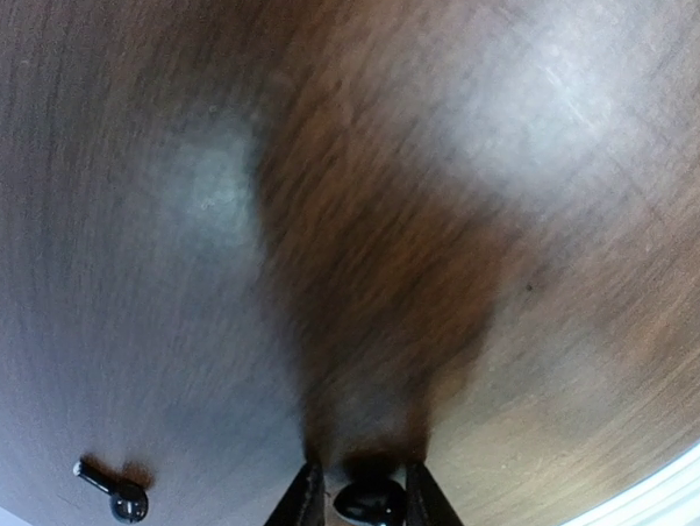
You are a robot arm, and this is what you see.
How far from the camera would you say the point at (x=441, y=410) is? 7.4 cm.
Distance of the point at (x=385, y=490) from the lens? 8.7 cm.
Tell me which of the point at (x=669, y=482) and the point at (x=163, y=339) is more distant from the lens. The point at (x=669, y=482).
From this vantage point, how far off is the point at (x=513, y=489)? 9.7 cm.
